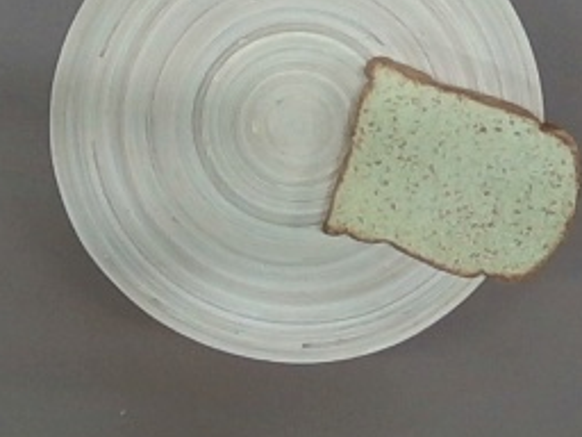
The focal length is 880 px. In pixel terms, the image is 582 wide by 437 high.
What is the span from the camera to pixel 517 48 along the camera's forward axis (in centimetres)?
51.7

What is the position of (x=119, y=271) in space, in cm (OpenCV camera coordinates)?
(-11.0, 3.3, 56.9)

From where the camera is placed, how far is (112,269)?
1.862 ft

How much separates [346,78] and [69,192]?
18.7 cm

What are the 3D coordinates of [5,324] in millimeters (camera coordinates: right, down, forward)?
(-198, 72, 617)

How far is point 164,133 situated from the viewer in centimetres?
55.8

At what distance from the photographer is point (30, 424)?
643 mm

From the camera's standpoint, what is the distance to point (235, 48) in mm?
544

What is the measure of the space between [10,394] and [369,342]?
259 mm

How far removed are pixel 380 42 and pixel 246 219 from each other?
5.69 inches

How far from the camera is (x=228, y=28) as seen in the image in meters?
0.537

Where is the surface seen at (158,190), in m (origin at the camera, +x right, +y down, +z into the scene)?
(-0.086, -0.019, 0.567)

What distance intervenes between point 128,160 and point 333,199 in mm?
132

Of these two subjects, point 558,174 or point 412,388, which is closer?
point 558,174

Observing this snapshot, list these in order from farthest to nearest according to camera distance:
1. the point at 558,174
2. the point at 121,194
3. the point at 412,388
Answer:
the point at 412,388, the point at 121,194, the point at 558,174

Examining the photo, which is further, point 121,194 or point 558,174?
point 121,194

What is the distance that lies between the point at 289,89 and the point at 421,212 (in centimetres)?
11.3

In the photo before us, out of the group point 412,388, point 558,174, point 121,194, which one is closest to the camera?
point 558,174

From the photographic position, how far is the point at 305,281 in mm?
587

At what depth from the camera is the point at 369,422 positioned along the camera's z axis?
64.8cm

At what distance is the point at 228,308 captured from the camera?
0.587 meters

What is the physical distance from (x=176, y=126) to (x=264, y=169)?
0.209 ft
